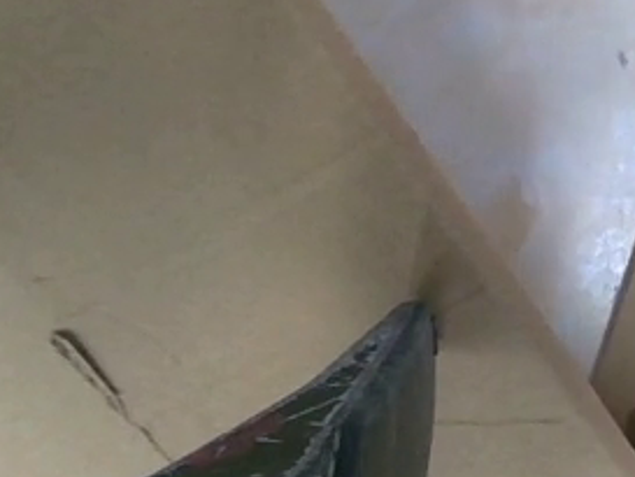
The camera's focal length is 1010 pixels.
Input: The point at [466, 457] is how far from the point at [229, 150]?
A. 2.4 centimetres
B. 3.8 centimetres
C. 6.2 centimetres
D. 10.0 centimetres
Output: C.
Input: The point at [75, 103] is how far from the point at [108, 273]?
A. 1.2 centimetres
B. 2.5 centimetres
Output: B.
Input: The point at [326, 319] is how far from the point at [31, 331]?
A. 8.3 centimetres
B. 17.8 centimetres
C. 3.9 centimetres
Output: A.
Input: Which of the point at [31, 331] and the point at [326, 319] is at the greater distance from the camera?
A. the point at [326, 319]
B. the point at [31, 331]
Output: B.
